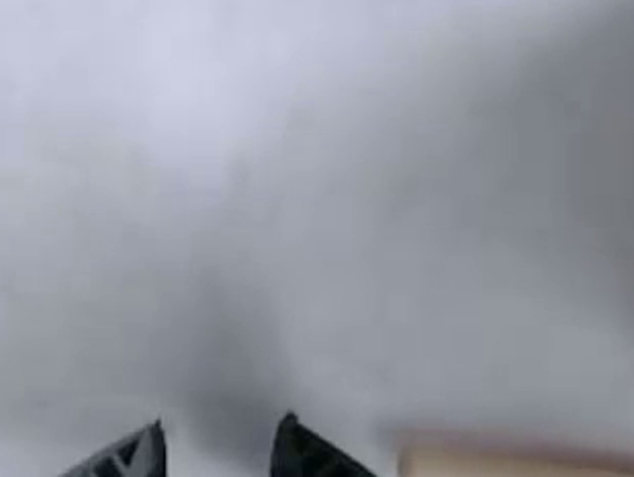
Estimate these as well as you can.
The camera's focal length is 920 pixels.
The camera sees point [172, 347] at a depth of 5 inches.
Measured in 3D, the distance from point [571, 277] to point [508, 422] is 1 inch.
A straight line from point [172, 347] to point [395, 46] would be 2 inches long.
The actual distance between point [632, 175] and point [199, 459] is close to 3 inches.
